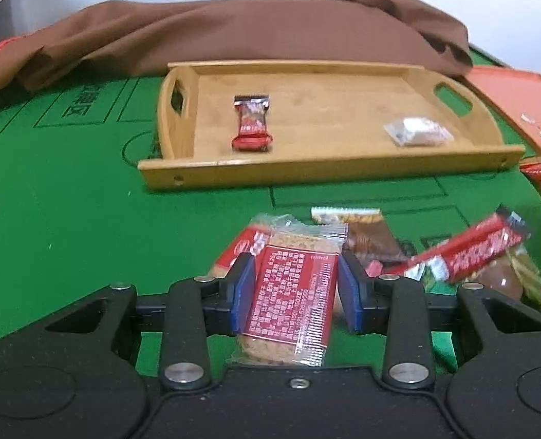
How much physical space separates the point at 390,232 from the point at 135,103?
0.344 metres

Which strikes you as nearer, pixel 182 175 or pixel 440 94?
pixel 182 175

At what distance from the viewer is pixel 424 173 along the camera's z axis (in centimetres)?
34.0

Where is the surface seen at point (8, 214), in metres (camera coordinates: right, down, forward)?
(-0.225, 0.004, 0.275)

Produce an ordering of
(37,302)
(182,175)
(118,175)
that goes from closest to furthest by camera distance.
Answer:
(37,302)
(182,175)
(118,175)

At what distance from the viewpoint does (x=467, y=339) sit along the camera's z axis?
79mm

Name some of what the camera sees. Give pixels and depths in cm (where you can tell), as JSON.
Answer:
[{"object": "brown cloth", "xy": [224, 35], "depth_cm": 49.3}, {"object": "bamboo tray", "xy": [327, 166], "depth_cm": 31.5}, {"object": "flat biscuit packet", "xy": [288, 300], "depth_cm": 14.6}, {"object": "brown chocolate-coloured packet", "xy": [373, 238], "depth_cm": 25.3}, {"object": "small clear sachet", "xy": [417, 131]}, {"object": "long red wafer stick", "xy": [471, 248], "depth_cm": 23.8}]

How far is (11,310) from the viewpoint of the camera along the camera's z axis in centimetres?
20.7

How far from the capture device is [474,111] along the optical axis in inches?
15.41

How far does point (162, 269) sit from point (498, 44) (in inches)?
51.71

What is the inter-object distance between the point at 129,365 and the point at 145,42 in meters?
0.510

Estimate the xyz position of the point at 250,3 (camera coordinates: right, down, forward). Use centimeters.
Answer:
(-3.6, -32.9, 52.4)

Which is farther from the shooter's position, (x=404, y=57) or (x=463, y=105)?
(x=404, y=57)

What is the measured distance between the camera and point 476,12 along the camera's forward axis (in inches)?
38.04

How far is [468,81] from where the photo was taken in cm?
54.8

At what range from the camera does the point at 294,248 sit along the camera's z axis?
0.163 meters

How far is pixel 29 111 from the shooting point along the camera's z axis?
42.0 centimetres

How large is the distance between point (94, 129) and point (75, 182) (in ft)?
0.336
